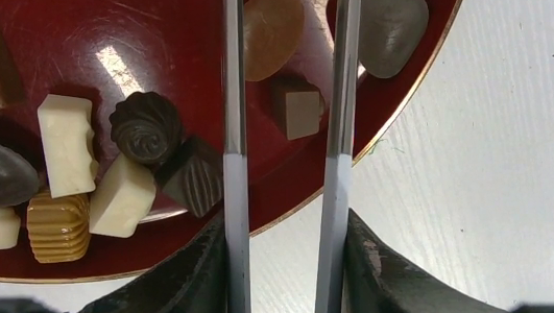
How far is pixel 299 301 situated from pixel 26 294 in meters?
0.136

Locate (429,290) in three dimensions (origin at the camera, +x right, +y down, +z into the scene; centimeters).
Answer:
(2.7, 2.4, 8.0)

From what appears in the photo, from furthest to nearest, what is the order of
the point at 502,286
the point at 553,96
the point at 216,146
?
the point at 502,286
the point at 553,96
the point at 216,146

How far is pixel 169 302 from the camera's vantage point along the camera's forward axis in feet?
0.246

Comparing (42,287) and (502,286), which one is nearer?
(42,287)

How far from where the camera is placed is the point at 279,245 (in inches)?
9.04

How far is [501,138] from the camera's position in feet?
0.739

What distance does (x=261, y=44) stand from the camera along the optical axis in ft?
0.540

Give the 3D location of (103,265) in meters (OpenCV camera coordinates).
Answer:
(-0.072, 0.046, 0.191)

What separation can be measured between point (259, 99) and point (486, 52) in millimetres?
108

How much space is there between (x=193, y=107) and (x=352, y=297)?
11.4 centimetres

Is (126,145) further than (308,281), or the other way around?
(308,281)

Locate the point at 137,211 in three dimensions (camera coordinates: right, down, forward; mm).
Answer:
(-55, 22, 180)

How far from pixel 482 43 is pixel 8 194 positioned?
0.685ft

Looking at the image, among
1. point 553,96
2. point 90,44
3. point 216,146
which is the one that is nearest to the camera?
point 90,44

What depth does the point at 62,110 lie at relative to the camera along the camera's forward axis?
166 mm

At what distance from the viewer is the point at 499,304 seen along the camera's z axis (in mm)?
275

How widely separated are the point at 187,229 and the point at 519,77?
0.564 feet

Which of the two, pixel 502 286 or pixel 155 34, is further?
pixel 502 286

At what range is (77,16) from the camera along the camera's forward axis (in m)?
0.170

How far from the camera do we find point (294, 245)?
0.231 meters

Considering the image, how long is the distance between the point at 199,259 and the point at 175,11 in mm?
111

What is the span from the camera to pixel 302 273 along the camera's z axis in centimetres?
24.0
